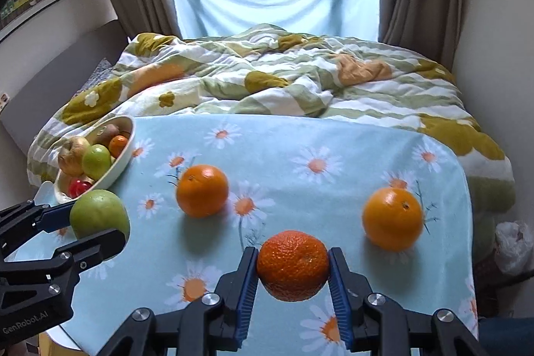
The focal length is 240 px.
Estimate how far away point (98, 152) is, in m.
0.261
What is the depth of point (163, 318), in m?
0.068
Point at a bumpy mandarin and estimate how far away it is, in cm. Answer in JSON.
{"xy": [293, 264], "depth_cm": 10.2}
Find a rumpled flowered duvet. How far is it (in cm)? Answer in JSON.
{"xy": [290, 75], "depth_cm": 76.3}
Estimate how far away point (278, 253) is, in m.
0.107
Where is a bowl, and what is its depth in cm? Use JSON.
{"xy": [125, 156], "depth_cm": 28.1}
